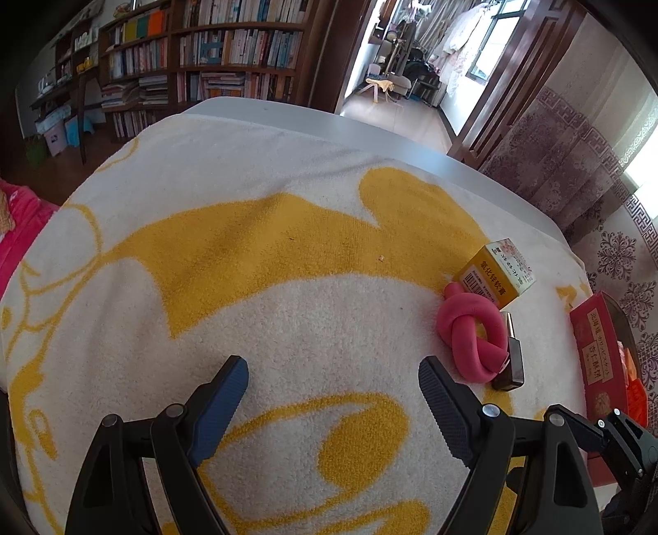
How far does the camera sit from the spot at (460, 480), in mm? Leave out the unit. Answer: 106
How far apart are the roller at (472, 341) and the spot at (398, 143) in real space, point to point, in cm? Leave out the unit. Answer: 33.3
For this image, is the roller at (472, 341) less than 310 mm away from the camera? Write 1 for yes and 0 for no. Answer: 1
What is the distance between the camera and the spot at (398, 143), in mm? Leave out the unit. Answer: 340
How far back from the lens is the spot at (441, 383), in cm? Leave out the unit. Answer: 8.9
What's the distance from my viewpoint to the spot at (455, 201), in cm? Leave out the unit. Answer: 26.8
